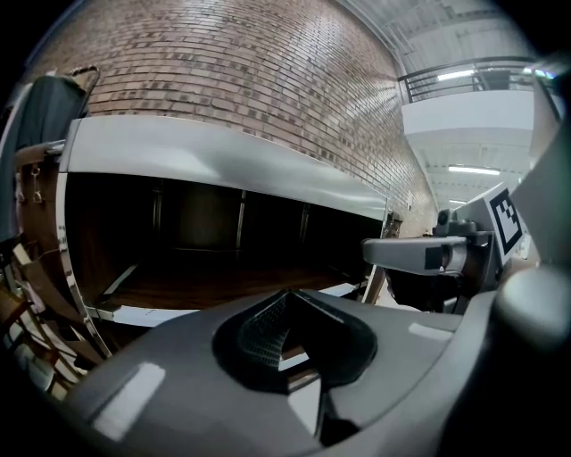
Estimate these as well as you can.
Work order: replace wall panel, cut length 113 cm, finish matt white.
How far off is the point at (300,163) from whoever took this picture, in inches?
8.2 inches.
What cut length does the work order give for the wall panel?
113 cm
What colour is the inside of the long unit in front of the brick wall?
The inside is dark brown to black.
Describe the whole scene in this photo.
A wide-angle camera looks past a grey gripper with dark fingertips towards a long, low unit with a pale top and a dark, open interior. Behind it is a tall brick wall, and a railing and bright ceiling lights can be seen at the upper right. Bags or similar items hang at the left edge, and a black-and-white square marker is on the equipment at the right.
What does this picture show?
It shows a gripper in front of a long unit with a dark, open interior, standing against a brick wall in a large indoor space.
